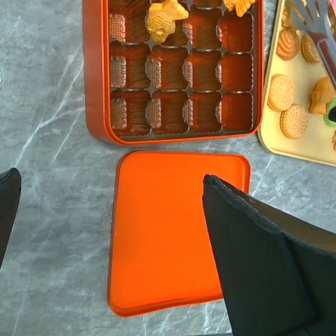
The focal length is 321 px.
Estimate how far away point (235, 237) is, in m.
0.106
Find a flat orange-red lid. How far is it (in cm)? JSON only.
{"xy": [177, 230], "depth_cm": 38.1}
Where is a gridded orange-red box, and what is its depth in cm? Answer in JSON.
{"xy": [93, 50], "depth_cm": 29.5}
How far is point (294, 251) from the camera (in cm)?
7.1
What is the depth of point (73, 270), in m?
0.333
